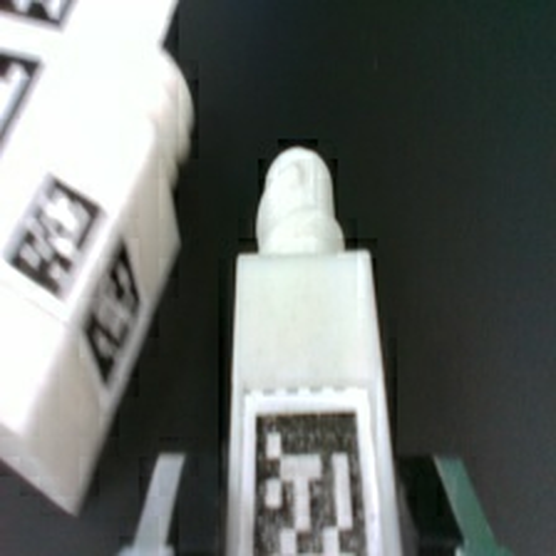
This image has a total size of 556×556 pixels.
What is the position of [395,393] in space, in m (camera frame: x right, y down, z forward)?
(0.037, 0.022, 0.127)

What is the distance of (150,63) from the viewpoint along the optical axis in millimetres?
143

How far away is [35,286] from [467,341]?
13.2cm

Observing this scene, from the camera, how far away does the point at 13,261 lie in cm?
10.4

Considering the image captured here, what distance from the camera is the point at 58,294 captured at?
102mm

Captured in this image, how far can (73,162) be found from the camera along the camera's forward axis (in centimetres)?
11.7

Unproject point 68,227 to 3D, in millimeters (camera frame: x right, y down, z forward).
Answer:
(-59, -7, 109)

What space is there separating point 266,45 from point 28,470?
0.453 ft

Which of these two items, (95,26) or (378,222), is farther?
(95,26)

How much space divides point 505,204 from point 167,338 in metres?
0.13

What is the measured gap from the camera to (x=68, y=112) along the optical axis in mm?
166

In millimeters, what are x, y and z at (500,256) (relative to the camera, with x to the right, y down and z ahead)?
(81, -3, 147)

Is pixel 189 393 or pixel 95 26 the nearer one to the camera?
pixel 189 393

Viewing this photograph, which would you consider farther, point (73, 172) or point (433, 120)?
point (433, 120)

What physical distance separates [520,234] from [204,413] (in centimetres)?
12.3

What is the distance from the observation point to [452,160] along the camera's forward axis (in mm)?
164

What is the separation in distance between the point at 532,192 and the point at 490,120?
0.086ft

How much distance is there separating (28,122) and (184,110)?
7.3 centimetres

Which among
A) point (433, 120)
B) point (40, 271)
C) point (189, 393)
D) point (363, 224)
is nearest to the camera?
point (40, 271)

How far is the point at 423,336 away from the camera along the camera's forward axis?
0.13 metres

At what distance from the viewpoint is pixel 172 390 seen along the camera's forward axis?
12.6 cm

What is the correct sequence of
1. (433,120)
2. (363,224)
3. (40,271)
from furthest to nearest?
(433,120) → (363,224) → (40,271)

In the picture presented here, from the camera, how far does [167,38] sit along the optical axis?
0.19 m
